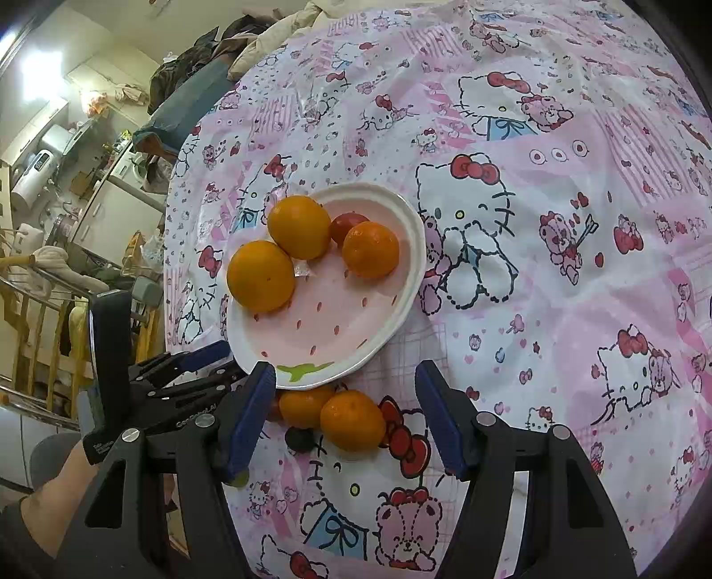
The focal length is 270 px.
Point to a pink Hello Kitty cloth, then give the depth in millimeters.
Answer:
[556,249], 146 millimeters

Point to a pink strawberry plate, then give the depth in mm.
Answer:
[356, 329], 208 mm

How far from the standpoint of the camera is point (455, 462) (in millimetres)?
66

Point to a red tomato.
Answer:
(273, 408)

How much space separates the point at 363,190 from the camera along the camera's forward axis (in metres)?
0.242

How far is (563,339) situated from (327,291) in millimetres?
192

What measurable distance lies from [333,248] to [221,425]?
0.204 m

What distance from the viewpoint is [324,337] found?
0.725ft

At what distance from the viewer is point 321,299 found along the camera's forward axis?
24.2 cm

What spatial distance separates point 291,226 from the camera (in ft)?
0.755

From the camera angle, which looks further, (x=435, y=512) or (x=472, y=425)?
(x=435, y=512)

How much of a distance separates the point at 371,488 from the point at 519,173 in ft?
0.834

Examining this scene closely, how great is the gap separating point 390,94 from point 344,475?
39.9 cm

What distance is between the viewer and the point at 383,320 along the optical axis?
0.189 metres

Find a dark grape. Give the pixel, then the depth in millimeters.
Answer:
(299, 439), 191 millimeters

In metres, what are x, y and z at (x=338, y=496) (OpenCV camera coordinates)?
(-0.005, 0.144, 0.161)

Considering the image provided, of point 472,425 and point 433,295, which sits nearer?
point 472,425

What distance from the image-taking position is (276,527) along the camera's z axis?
0.162 m

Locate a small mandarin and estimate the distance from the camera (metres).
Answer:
[370, 249], 0.194 metres

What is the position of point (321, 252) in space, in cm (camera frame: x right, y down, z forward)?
(-2.1, -4.1, 24.9)

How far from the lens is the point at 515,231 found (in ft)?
0.530

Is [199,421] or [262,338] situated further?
[262,338]
